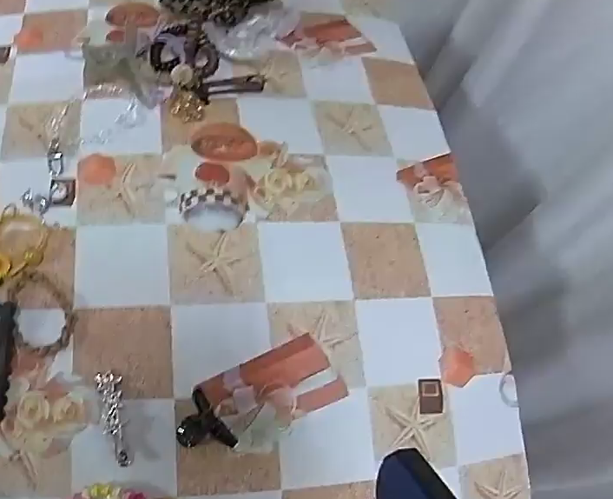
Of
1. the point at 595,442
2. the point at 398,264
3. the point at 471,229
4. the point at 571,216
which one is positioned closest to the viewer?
the point at 398,264

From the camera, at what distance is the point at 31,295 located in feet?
1.081

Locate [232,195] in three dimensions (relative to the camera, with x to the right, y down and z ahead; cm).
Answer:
(-5.6, -4.1, 40.5)

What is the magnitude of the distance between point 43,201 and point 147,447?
198mm

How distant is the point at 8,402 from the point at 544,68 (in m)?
0.621

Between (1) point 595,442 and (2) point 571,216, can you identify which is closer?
(1) point 595,442

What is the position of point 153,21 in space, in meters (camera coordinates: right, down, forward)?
(-0.135, -0.225, 0.474)

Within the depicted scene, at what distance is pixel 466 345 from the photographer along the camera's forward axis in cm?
40.0

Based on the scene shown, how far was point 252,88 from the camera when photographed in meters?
0.460

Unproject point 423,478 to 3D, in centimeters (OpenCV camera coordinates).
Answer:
(2.5, 4.3, 9.6)

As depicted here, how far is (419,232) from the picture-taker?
17.15 inches

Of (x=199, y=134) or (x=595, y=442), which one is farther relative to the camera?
(x=595, y=442)

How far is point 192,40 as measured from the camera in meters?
0.443

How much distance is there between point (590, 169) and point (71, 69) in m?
0.542

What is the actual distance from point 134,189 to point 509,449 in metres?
0.348

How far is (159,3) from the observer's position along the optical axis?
0.485 m

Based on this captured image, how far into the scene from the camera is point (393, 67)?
52.3 centimetres

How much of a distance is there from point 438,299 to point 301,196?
0.133m

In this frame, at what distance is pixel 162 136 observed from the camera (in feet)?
1.363

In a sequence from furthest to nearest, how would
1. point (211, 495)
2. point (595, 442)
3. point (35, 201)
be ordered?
1. point (595, 442)
2. point (35, 201)
3. point (211, 495)

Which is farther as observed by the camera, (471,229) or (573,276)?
(573,276)

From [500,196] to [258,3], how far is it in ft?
1.299

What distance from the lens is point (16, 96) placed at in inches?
15.84
